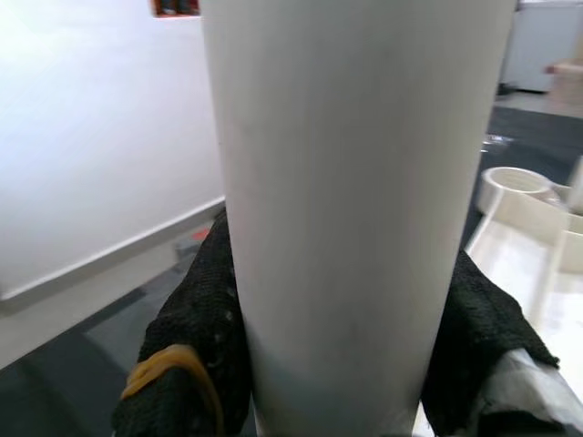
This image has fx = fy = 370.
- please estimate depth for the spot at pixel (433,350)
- 65 millimetres
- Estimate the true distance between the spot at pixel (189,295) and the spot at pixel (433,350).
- 44 millimetres
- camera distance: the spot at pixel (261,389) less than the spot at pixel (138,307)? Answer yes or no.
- yes
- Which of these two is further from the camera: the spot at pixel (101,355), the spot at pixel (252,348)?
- the spot at pixel (101,355)
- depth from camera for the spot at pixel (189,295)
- 63 millimetres
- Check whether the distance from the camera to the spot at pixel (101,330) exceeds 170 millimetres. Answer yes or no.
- yes
